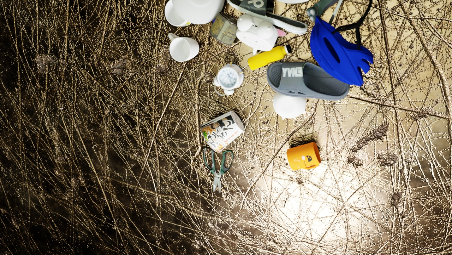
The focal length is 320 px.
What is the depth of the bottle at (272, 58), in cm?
107.7
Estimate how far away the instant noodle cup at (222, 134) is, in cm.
118.0
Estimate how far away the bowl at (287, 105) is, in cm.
110.0
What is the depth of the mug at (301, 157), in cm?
113.4
